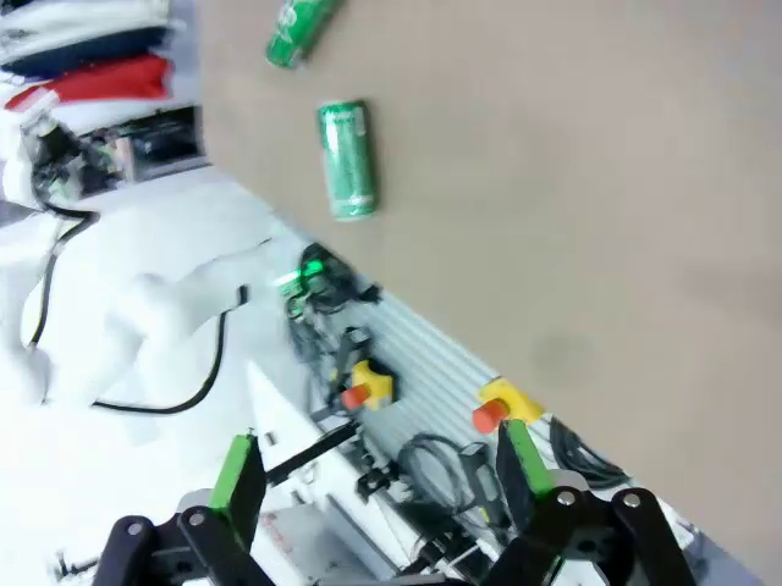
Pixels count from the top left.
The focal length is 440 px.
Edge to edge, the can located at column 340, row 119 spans 5.1 cm.
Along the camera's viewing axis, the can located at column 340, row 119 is 44.2 cm out.
